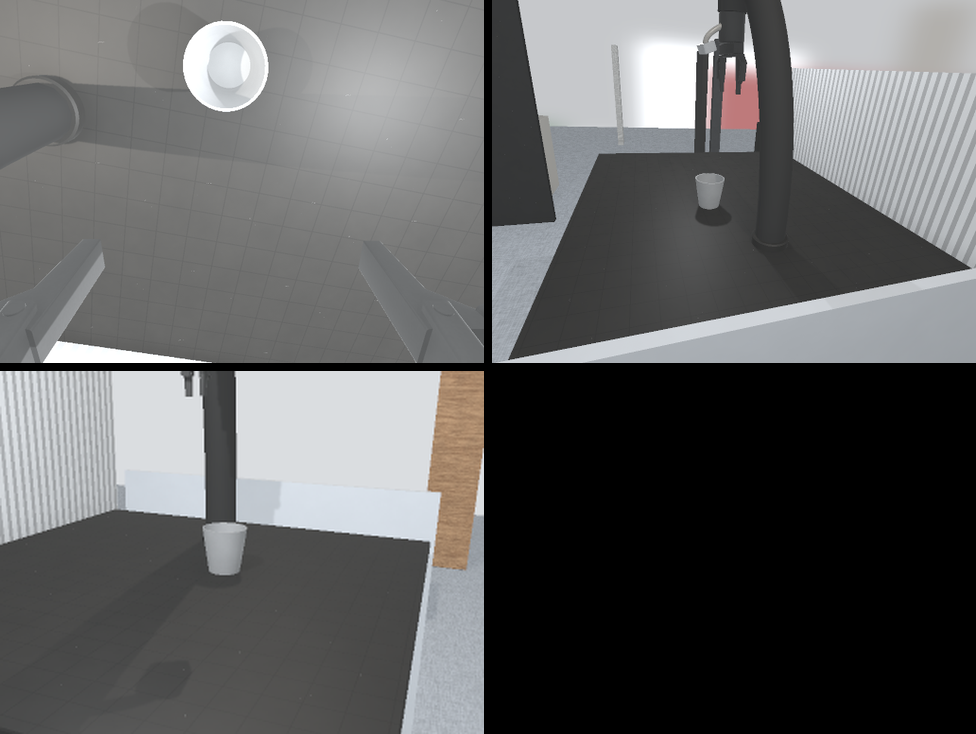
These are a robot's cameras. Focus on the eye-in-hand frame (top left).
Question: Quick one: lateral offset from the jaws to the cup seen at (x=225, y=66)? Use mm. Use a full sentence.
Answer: The arm's lateral step to align the jaws with the cup seen at (x=225, y=66) is 11 millimetres to the left.

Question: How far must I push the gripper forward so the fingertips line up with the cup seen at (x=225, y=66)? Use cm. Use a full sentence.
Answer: The forward distance from the fingertips along the tool axis to the cup seen at (x=225, y=66) is 32.2 centimetres.

